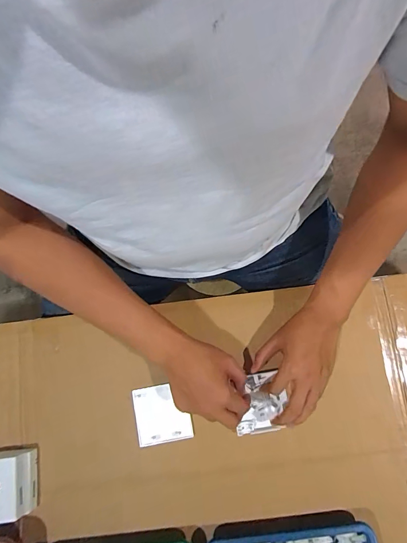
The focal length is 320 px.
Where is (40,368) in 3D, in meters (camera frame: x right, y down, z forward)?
(-0.272, 0.164, 0.557)

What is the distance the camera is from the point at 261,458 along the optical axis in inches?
21.47

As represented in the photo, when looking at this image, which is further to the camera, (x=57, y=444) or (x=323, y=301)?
(x=57, y=444)

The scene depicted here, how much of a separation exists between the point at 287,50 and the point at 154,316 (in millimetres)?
329

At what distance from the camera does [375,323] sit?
52.0 cm

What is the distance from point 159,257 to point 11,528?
0.463 m

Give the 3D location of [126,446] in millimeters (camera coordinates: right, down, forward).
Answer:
(-122, 283, 527)

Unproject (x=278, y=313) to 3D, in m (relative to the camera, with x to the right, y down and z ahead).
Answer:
(0.125, 0.070, 0.529)

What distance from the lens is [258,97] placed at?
199 millimetres

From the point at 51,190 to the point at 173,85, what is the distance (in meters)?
0.135

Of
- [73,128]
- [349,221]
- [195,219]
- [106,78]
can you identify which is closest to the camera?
[106,78]

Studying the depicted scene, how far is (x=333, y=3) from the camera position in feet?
0.554

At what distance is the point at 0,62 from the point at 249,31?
0.439 ft

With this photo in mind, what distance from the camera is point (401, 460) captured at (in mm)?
475

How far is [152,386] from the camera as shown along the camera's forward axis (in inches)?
20.73

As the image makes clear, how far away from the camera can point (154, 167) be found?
249mm

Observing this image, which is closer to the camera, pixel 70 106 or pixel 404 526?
pixel 70 106

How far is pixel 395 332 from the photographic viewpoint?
20.12 inches

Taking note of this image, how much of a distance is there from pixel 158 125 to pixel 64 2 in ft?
0.254

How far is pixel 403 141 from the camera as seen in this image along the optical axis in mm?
347

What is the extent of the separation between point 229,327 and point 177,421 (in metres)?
0.167

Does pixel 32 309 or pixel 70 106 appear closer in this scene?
pixel 70 106

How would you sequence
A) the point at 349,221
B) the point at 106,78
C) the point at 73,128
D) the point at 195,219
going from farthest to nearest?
the point at 349,221 → the point at 195,219 → the point at 73,128 → the point at 106,78
